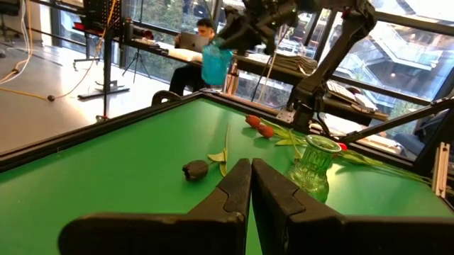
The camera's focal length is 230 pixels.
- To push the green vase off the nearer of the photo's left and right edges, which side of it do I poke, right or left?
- left
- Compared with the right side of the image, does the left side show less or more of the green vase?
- less
